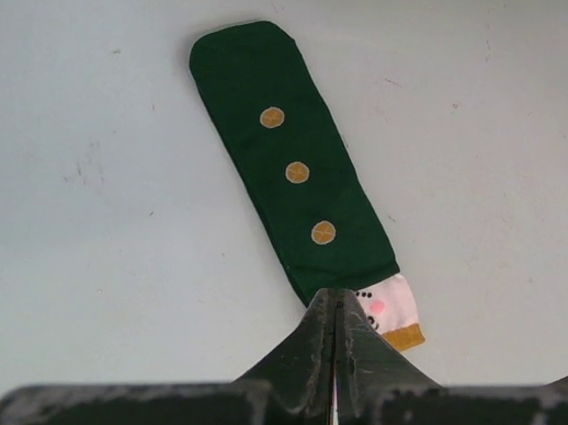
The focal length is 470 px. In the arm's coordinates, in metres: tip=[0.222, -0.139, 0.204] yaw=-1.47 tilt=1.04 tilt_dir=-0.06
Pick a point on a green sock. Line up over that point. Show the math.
Green sock: pixel (262, 101)
Going straight down, the gripper lands at: (266, 304)
Offset right in the image ≈ -0.007 m
Offset up in the image ≈ 0.147 m
Image right, in the arm's axes = (cos(yaw), sin(yaw)) = (cos(-1.47), sin(-1.47)) = (0.101, -0.995)
Image up, in the arm's axes = (-sin(yaw), cos(yaw)) = (0.995, 0.101)
Move = offset right × image right + offset up × image up = -0.007 × (0.101, -0.995) + 0.147 × (0.995, 0.101) = (0.146, 0.022) m
Target = tip + move = (0.222, -0.139) + (0.146, 0.022) = (0.368, -0.117) m
Length of the move = √(0.146² + 0.022²) = 0.148 m
Lined up before moving (within 0.02 m)? 0.148 ≥ 0.02, so no
